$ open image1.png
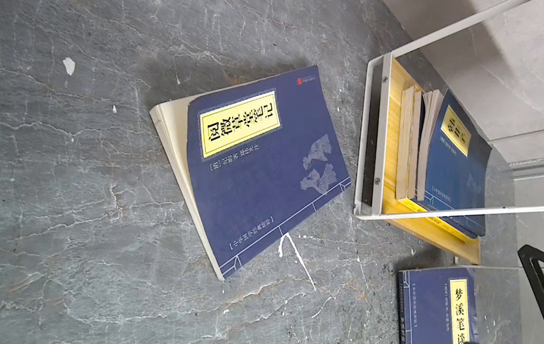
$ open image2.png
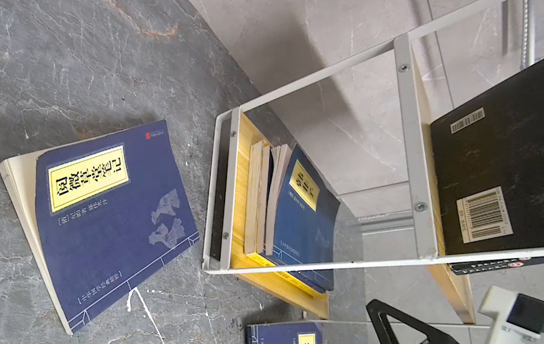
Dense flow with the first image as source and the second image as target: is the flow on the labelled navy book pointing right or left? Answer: left
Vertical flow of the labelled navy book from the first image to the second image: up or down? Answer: down
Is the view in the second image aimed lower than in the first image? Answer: no
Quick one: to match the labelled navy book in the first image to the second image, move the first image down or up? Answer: down
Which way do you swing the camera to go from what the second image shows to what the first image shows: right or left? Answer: left
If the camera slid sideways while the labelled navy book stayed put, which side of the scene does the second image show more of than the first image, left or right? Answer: right
